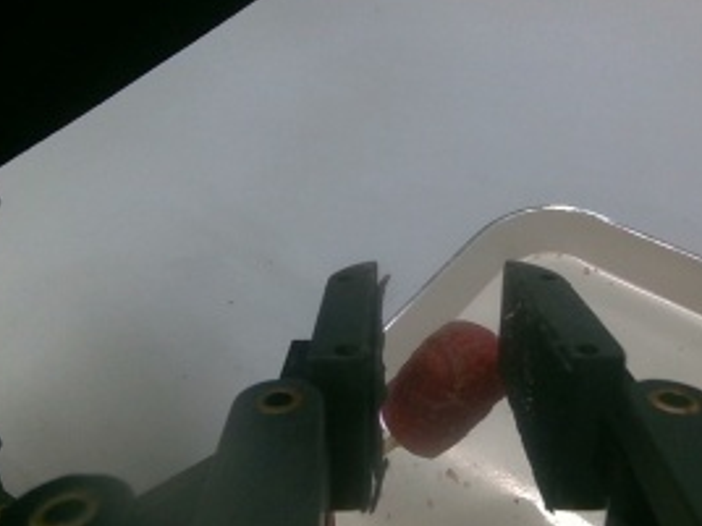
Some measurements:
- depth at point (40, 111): 57.1 centimetres
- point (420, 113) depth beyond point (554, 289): 20.7 centimetres
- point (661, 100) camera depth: 24.8 centimetres
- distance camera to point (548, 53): 29.7 centimetres
